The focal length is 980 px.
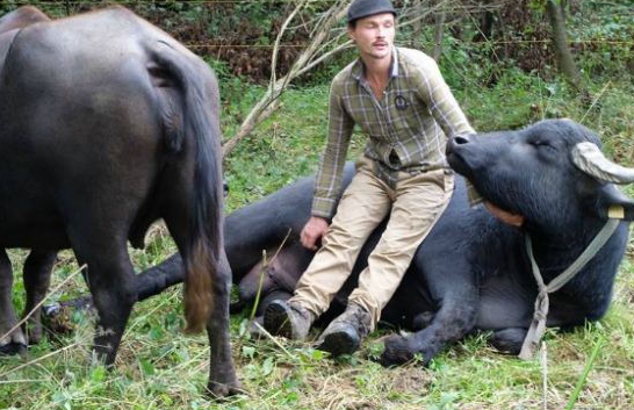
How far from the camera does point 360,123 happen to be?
5793 mm

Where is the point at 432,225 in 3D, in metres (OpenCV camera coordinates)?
(0.67, 0.12, 5.68)

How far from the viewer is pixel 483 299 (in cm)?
554

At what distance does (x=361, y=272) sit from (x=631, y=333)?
151 cm

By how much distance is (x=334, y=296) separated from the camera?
578cm

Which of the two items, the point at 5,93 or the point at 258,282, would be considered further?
the point at 258,282

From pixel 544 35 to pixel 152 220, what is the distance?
8.15 meters

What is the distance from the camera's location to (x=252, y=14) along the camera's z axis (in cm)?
1343

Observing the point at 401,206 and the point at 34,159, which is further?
the point at 401,206

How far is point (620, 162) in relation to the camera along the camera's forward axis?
8.61m

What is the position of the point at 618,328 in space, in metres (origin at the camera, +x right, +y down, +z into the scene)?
(1.65, 0.67, 5.42)

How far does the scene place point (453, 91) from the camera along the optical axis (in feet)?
35.1

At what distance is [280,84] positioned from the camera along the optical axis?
25.9ft

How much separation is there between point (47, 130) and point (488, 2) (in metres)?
7.99

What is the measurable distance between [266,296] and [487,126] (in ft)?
13.9

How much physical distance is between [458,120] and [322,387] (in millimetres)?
1734

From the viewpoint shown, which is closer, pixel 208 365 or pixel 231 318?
pixel 208 365

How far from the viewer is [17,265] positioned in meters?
6.22

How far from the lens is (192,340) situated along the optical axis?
504 centimetres

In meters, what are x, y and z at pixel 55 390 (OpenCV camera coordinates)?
(-1.10, 0.78, 4.11)

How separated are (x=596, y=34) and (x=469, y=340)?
772cm
